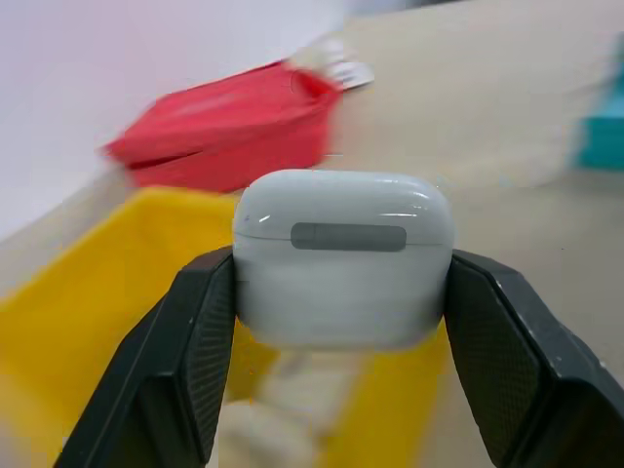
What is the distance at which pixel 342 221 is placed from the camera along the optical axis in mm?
82

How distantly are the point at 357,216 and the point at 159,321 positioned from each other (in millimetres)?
43

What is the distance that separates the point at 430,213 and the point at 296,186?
29 mm

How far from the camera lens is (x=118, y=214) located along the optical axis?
0.228m

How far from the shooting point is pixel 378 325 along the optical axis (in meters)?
0.087

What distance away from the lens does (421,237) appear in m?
0.082

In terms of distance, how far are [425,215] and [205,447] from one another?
0.061 metres

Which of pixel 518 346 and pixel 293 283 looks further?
pixel 293 283

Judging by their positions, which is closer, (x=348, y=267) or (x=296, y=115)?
(x=348, y=267)

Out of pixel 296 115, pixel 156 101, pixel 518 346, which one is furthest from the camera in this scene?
pixel 156 101

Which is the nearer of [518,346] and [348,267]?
[518,346]

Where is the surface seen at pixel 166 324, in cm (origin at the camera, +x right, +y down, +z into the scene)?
(-2.4, 1.5, 6.4)

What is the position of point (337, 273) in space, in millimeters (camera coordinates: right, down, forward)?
(6, 9, 85)

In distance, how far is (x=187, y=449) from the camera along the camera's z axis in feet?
0.207

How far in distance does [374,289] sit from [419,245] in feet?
0.045

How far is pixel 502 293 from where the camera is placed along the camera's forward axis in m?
0.069

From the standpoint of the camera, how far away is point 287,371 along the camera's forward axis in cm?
17.6

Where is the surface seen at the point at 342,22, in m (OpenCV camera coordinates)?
(0.071, -0.470, 0.857)

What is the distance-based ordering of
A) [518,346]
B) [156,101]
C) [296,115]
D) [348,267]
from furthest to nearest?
[156,101] → [296,115] → [348,267] → [518,346]

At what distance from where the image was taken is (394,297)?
86 millimetres

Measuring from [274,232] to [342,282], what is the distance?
1.9 centimetres

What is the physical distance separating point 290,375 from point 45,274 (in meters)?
0.147

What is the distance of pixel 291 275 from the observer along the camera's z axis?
86mm
